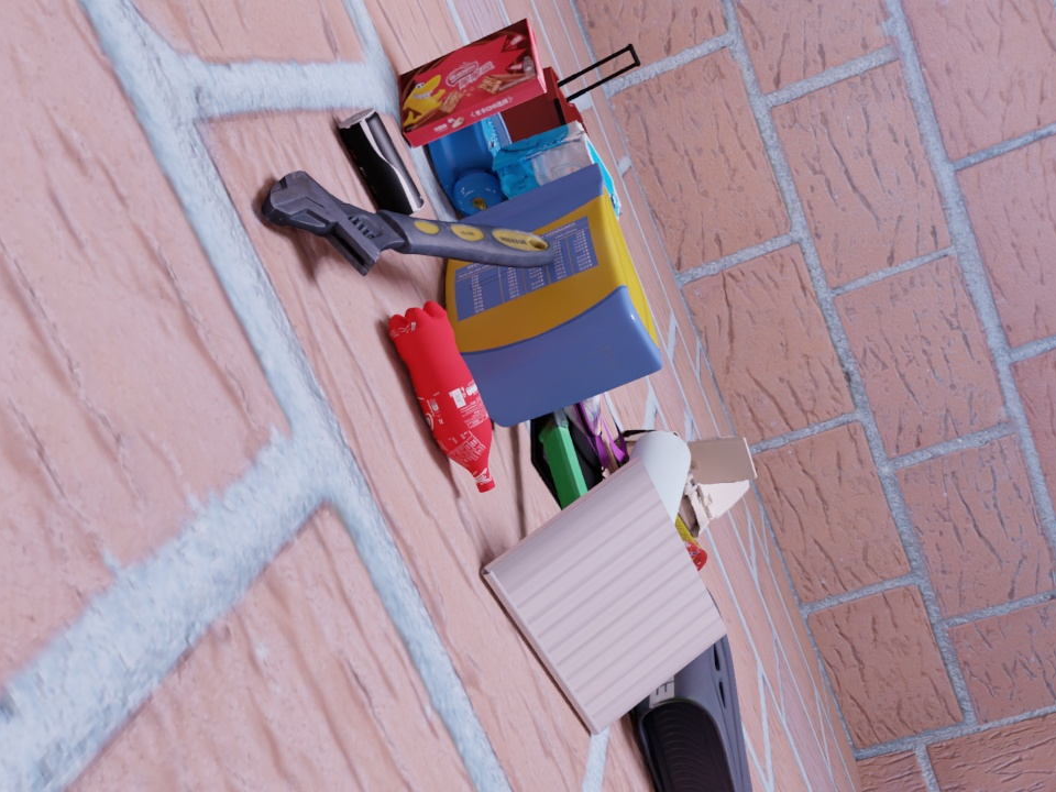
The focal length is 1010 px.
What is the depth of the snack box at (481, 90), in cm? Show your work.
Endpoints: (399, 115), (537, 54)
Actual size ≈ 13.6 cm
Size in pixels = √((537 − 399)² + (115 − 54)²) = 151 px
Distance = focal length × actual size / size in pixels = 1010 × 13.6 / 151 = 91.0 cm
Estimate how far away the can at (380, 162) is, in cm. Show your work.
Endpoints: (353, 115), (406, 215)
Actual size ≈ 8.6 cm
Size in pixels = √((406 − 353)² + (215 − 115)²) = 113 px
Distance = focal length × actual size / size in pixels = 1010 × 8.6 / 113 = 76.9 cm
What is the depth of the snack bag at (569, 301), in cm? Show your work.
Endpoints: (507, 201), (582, 401)
Actual size ≈ 18.3 cm
Size in pixels = √((582 − 507)² + (401 − 201)²) = 214 px
Distance = focal length × actual size / size in pixels = 1010 × 18.3 / 214 = 86.4 cm
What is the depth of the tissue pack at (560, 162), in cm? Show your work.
Endpoints: (492, 167), (606, 167)
Actual size ≈ 10.9 cm
Size in pixels = 606 − 492 = 114 px
Distance = focal length × actual size / size in pixels = 1010 × 10.9 / 114 = 96.6 cm
